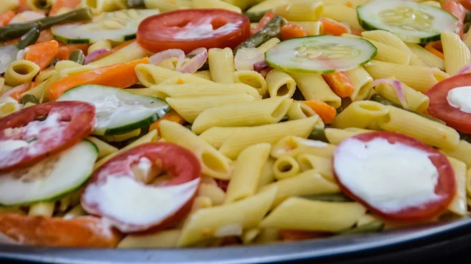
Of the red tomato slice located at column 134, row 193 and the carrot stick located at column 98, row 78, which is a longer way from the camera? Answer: the carrot stick
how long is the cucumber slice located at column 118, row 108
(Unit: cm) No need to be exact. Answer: 5 centimetres
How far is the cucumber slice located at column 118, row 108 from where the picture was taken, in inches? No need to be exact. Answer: 21 inches
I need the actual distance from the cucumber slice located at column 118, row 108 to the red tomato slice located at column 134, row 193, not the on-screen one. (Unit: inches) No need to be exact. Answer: 3 inches
